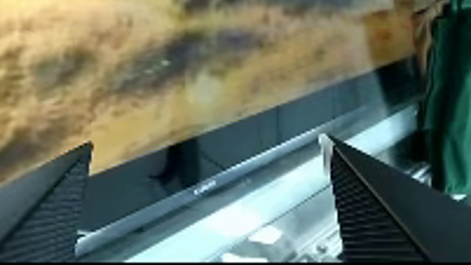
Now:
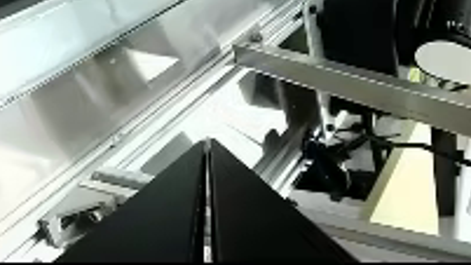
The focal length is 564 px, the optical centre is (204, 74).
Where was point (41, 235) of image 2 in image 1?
out of view
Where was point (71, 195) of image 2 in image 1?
out of view
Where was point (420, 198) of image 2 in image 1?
out of view
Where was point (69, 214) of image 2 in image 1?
out of view
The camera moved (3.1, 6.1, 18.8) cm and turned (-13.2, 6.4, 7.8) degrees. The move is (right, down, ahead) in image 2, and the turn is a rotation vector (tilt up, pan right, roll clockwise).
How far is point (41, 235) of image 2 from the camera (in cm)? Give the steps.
In image 1: out of view, so can't triangulate
Depth by eye ≈ 29.9 cm
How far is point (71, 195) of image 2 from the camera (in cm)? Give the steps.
In image 1: out of view, so can't triangulate
Depth by eye ≈ 31.1 cm
